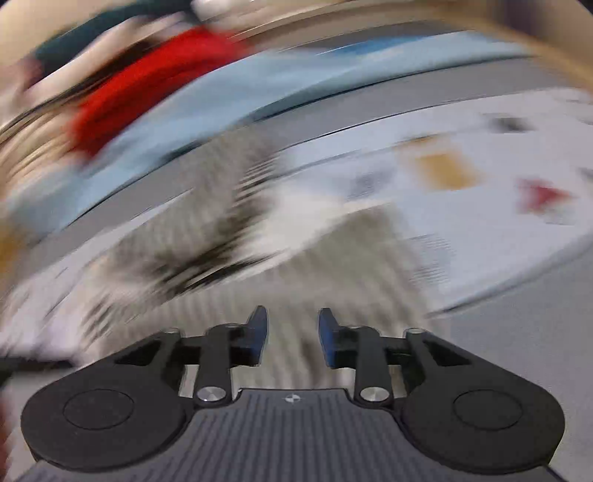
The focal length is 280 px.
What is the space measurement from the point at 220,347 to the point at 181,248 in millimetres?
247

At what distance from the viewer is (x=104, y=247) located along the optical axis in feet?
1.55

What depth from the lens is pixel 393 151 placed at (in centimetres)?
34.7

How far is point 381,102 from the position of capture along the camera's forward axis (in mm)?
440

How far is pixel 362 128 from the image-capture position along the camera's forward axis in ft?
1.32

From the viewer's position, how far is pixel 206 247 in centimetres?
30.3

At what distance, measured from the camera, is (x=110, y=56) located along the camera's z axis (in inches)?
20.28

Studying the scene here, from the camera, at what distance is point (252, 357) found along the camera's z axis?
3.45 inches

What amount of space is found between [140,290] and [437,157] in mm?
434

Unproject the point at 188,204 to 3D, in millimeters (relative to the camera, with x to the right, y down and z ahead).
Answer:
(-131, -54, 321)

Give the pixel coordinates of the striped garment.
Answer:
(333, 267)

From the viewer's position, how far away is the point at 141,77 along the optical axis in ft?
1.68

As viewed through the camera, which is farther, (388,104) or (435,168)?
(388,104)

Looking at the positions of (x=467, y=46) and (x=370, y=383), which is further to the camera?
(x=467, y=46)

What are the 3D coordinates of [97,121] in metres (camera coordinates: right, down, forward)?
(-0.547, -0.352, 0.561)

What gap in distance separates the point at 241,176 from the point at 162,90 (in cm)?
44.3

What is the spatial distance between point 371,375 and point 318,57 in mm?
691

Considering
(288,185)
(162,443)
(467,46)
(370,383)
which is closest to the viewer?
(162,443)
